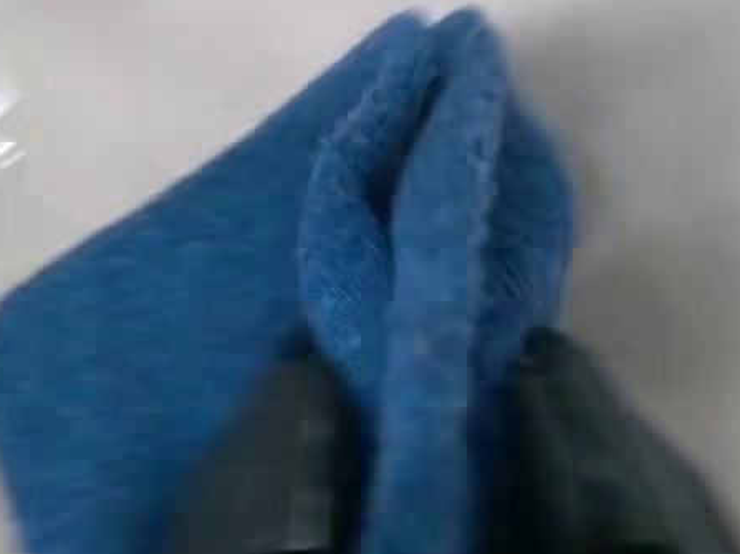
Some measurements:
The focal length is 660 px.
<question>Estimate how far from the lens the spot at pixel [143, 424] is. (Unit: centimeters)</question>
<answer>Around 9.3 cm.</answer>
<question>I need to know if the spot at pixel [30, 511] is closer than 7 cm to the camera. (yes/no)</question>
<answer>No</answer>
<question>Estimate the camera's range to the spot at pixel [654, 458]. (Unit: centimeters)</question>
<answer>Around 6.5 cm.</answer>
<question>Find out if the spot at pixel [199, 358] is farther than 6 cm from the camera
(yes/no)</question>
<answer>Yes</answer>
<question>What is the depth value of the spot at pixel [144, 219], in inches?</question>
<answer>Somewhere near 4.1 in.</answer>
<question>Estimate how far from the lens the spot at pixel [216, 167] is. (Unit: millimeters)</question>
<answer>The spot at pixel [216, 167] sits about 105 mm away.</answer>
